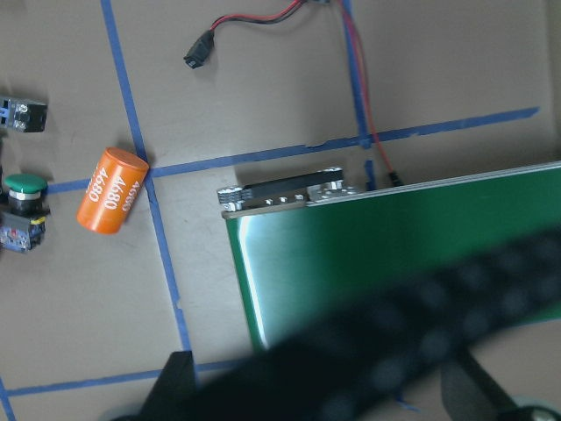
Input: If the domed green cap located at 22,183 were mistakenly moved to exactly where the smooth orange cylinder located at 116,183 is, would it shift to the left or right?
Output: right
Input: After rotating this photo by 360 degrees, is the smooth orange cylinder located at 116,183 to the left or right of the domed green cap located at 22,183?
Output: right
